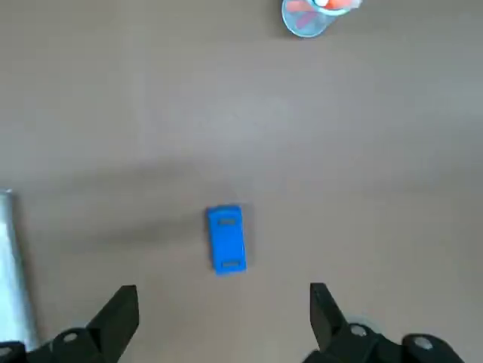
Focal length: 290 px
**Does the extended centerline of the gripper come within 3 cm of the blue eraser? (yes/no)**
no

**How far must you still advance to be level with the blue eraser? No need to be exact.**
The gripper's remaining advance to be level with the blue eraser is 31 cm.

